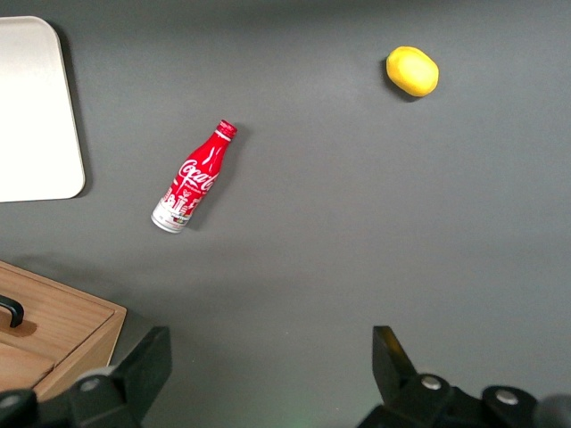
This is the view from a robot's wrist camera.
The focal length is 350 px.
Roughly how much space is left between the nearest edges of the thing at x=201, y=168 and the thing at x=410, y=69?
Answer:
approx. 23.6 centimetres
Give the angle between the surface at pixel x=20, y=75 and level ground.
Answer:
approx. 1°
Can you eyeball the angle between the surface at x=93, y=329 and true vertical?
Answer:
approx. 0°
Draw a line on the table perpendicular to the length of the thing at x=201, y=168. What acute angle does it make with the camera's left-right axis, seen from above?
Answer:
approx. 36°
